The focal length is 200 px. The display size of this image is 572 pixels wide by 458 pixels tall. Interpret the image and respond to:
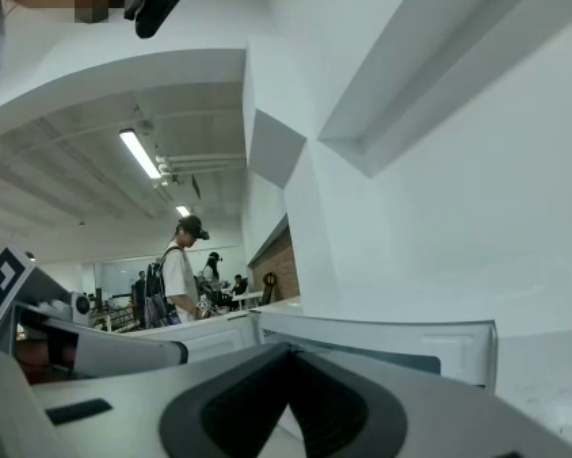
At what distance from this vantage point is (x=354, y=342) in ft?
0.620

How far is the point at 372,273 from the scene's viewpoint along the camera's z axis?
0.555 metres

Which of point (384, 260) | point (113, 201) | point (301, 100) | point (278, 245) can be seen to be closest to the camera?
point (384, 260)

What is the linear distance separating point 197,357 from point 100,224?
553.8cm

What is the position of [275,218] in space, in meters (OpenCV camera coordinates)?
(-0.075, -0.075, 1.493)

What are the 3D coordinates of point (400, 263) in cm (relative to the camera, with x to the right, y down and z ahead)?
(32.7, 9.6, 53.1)

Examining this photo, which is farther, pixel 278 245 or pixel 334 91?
pixel 278 245

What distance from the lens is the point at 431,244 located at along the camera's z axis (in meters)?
0.425

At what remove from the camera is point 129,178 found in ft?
10.051

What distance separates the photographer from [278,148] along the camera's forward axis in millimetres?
745

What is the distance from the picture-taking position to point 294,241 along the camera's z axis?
0.891 metres

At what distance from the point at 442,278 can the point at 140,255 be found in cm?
516.1

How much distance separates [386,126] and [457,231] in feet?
1.151

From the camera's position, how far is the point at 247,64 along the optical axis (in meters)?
0.778

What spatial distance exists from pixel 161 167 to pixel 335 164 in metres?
2.817

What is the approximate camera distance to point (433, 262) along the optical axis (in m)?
0.424

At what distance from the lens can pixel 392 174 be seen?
53.5 cm

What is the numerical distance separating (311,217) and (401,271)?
0.328 m

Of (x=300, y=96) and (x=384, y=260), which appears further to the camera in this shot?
(x=300, y=96)

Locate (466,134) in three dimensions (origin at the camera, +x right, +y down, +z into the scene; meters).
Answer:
(0.358, -0.193, 0.308)

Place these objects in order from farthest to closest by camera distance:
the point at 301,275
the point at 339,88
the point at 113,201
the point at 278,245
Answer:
the point at 113,201 → the point at 278,245 → the point at 301,275 → the point at 339,88

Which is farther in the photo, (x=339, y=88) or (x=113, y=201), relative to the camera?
(x=113, y=201)

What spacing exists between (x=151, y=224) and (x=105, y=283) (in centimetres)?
174.7
